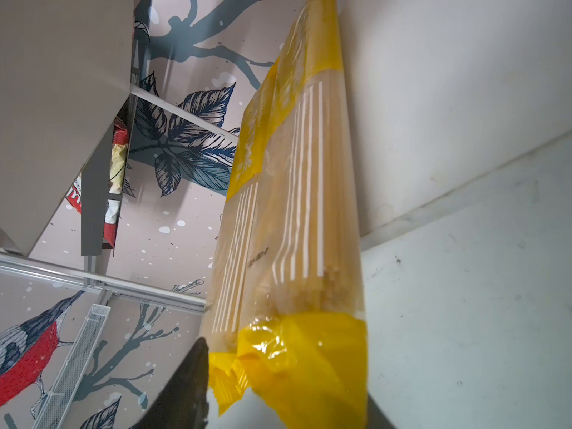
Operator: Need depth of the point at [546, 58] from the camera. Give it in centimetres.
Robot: Roughly 6.8 cm.
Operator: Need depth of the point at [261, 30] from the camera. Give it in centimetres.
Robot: Roughly 38.3 cm.
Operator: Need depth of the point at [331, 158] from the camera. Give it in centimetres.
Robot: Roughly 10.8 cm.
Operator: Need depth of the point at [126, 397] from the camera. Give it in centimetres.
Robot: Roughly 70.1 cm.
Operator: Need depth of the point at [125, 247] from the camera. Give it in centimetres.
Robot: Roughly 71.9 cm.
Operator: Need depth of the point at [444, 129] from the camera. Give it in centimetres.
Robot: Roughly 8.7 cm.
